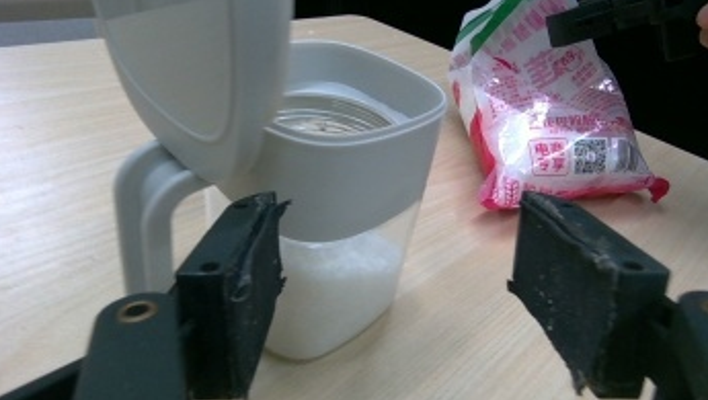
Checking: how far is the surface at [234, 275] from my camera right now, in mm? 73 millimeters
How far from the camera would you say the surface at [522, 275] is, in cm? 10.3 centimeters
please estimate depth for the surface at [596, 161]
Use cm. 27.6 centimeters
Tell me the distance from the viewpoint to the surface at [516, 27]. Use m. 0.327 meters
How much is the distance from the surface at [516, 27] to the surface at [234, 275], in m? 0.323 meters
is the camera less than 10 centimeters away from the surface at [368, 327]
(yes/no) no
